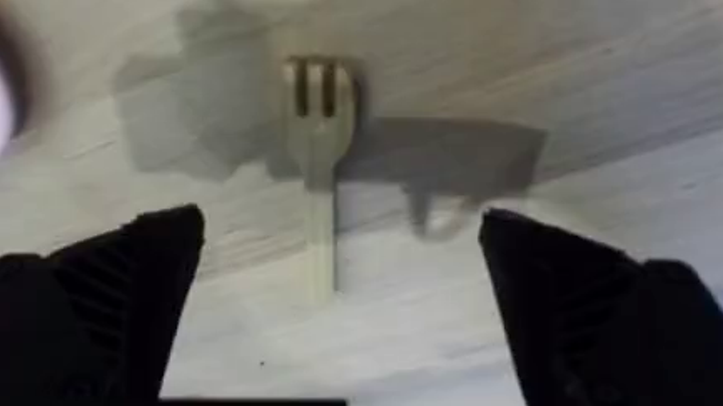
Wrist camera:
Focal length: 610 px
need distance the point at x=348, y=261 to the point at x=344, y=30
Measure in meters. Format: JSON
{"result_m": 0.101}

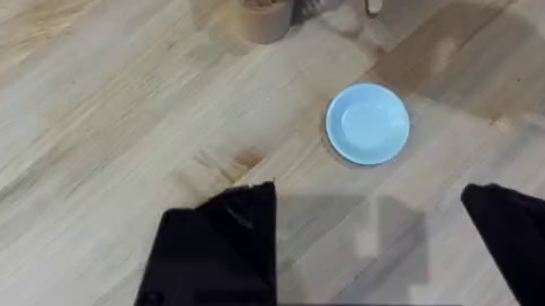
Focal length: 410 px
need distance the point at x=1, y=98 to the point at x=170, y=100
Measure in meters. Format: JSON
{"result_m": 0.161}

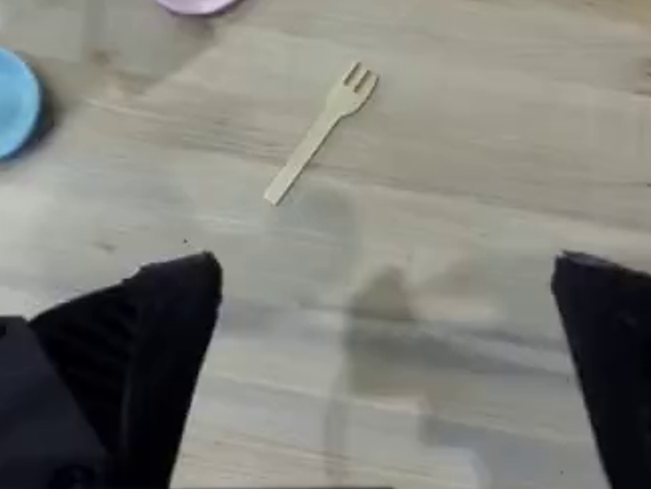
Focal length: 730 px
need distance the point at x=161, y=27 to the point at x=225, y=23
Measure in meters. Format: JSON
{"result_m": 0.044}

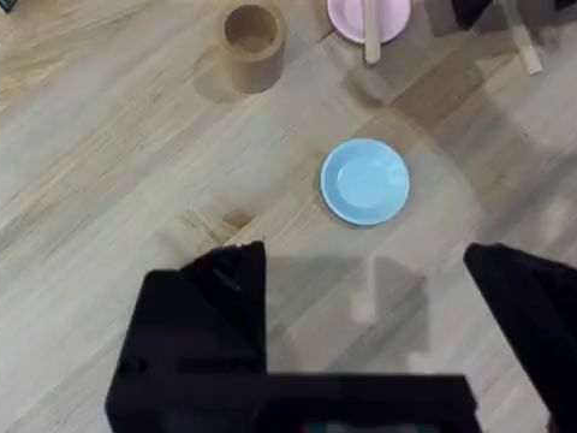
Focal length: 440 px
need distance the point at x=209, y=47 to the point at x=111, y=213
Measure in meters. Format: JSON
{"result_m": 0.183}

